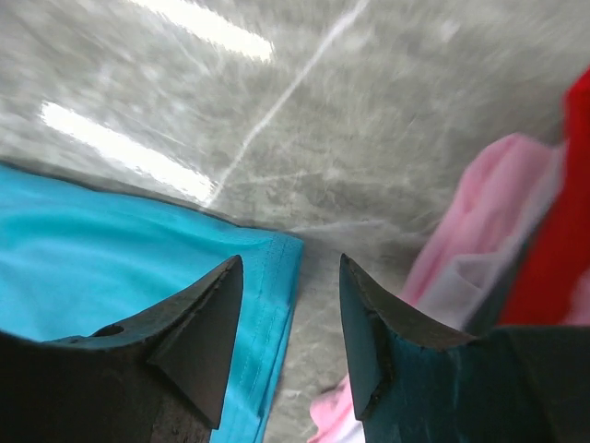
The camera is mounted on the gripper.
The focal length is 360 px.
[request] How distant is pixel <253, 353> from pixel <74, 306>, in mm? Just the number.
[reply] 115
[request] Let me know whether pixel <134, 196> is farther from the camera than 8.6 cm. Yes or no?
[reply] yes
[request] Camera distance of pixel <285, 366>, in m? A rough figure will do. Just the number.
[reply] 0.22
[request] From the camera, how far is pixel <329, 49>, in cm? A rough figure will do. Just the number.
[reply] 16
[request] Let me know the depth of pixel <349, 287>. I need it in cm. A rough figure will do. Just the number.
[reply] 11
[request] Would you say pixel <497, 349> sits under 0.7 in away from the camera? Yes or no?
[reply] no
